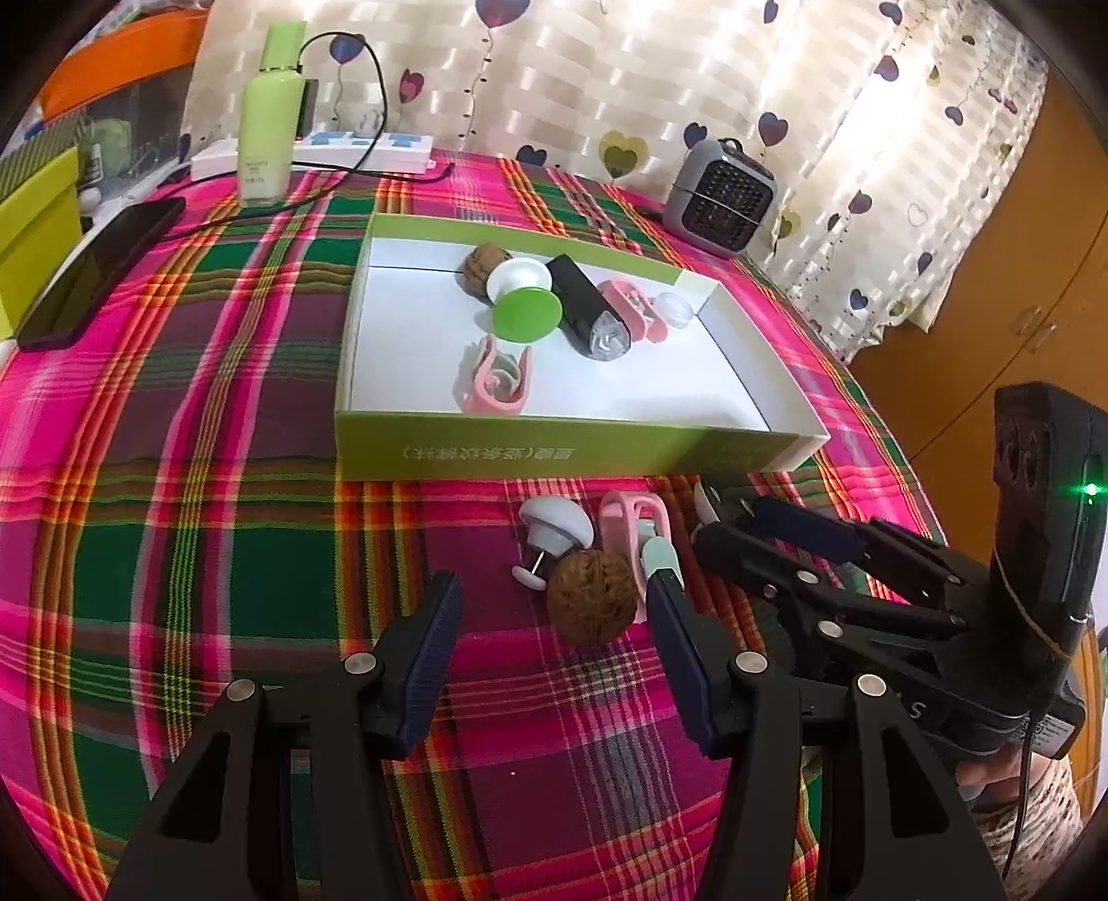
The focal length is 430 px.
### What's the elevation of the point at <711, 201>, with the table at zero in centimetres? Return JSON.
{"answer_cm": 6.2}

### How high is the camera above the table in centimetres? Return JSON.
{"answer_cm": 13.0}

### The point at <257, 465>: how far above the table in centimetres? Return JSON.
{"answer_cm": 0.0}

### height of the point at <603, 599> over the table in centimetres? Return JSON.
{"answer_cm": 2.0}

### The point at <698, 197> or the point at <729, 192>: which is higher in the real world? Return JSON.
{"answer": "point at <729, 192>"}

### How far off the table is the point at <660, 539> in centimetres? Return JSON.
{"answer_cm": 2.1}

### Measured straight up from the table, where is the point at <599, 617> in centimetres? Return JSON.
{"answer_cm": 1.8}

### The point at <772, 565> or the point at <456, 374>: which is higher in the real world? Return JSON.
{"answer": "point at <772, 565>"}

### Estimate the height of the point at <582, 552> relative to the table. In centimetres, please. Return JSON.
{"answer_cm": 1.7}

